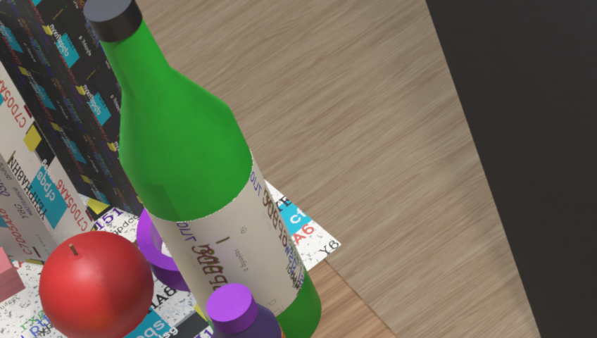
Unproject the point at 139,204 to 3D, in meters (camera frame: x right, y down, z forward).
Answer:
(-0.118, 0.026, 1.333)

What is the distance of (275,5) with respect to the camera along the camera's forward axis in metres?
2.924

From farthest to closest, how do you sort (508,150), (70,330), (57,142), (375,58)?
(375,58)
(508,150)
(57,142)
(70,330)

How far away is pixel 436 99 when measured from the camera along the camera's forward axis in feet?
8.743

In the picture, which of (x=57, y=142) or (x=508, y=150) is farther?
(x=508, y=150)

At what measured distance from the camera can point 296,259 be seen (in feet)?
3.925

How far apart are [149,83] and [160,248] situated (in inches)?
10.93

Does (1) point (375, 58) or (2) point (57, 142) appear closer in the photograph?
(2) point (57, 142)

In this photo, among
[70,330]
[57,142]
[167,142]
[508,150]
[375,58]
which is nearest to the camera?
[167,142]

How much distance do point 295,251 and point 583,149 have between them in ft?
1.823

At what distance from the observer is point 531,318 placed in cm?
234.0

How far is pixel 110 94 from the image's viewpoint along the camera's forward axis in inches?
49.88

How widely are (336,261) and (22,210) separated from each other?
1244mm

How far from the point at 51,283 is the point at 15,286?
10.5 centimetres

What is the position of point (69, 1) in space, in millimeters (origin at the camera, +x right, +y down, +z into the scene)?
(-154, -113, 1211)

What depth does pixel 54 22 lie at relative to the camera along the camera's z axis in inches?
47.47

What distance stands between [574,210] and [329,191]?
32.49 inches

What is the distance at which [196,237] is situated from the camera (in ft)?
3.700

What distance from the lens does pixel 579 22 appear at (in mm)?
1500

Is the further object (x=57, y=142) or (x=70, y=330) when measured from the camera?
(x=57, y=142)

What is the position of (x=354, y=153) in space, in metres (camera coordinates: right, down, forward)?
(0.082, -0.023, 2.641)

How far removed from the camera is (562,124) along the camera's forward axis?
1.690 m

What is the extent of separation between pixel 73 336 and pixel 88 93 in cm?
16.8
